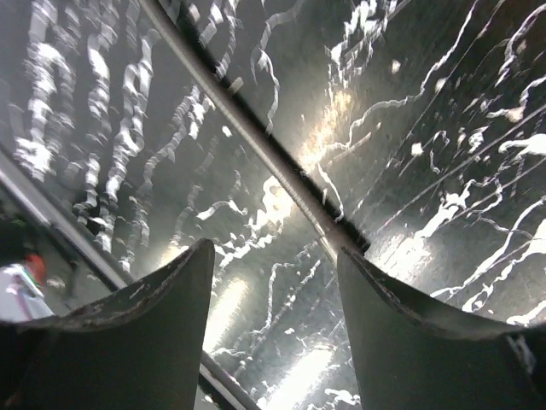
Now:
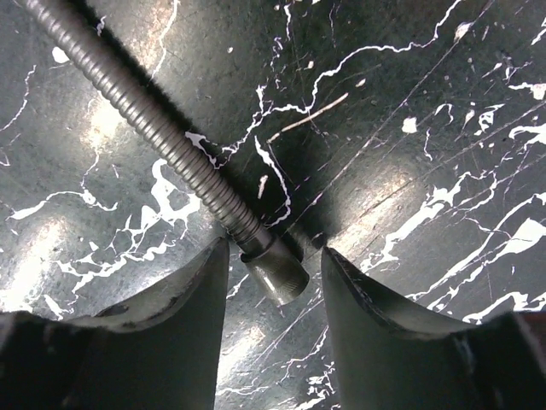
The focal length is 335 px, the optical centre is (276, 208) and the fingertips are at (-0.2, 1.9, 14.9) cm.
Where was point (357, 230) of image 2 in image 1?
[392, 228]
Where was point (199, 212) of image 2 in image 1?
[290, 215]
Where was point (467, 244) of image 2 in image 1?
[489, 243]
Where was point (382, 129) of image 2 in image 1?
[397, 153]
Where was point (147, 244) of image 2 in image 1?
[260, 236]
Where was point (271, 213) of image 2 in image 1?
[331, 214]
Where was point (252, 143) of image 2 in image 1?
[317, 167]
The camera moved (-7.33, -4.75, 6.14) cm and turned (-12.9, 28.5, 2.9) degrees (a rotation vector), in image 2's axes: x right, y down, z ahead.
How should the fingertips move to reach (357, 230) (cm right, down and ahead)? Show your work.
In image 1: (392, 228)
Lens distortion: small
Corrected for the turn = (392, 228) rotated by (12.9, -28.5, -2.9) degrees = (219, 150)
Shift in x = 219 − 357 = -138 px
Pixels from centre = 219 − 276 = -57 px
Depth = (focal length × move right − pixels from centre × move ahead) / shift = (335 × (-7.33) − (-57) × 6.14) / (-138) = (-2455.55 − (-349.98)) / (-138) = -2105.57 / (-138) = 15.3 cm
Right of the camera = (x − centre x) × depth / focal length = (357 − 276) × 15.3 / 335 = 3.7 cm
Down from the camera = (y − centre y) × depth / focal length = (230 − 208) × 15.3 / 335 = 1.0 cm
Offset = (right, down, depth) − fingertips = (3.7, 1.0, 15.3) − (-0.2, 1.9, 14.9) = (3.9, -0.9, 0.4) cm
Would closing now pinch that exact spot? maybe
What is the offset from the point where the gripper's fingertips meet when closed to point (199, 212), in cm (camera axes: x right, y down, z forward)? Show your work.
In image 1: (290, 215)
Lens distortion: small
Corrected for the turn = (290, 215) rotated by (12.9, -28.5, -2.9) degrees = (108, 137)
Shift in x = 108 − 199 = -91 px
Pixels from centre = 108 − 276 = -168 px
Depth = (focal length × move right − pixels from centre × move ahead) / shift = (335 × (-7.33) − (-168) × 6.14) / (-91) = (-2455.55 − (-1031.52)) / (-91) = -1424.03 / (-91) = 15.6 cm
Right of the camera = (x − centre x) × depth / focal length = (199 − 276) × 15.6 / 335 = -3.6 cm
Down from the camera = (y − centre y) × depth / focal length = (212 − 208) × 15.6 / 335 = 0.2 cm
Offset = (right, down, depth) − fingertips = (-3.6, 0.2, 15.6) − (-0.2, 1.9, 14.9) = (-3.4, -1.7, 0.7) cm
Would closing now pinch that exact spot? no
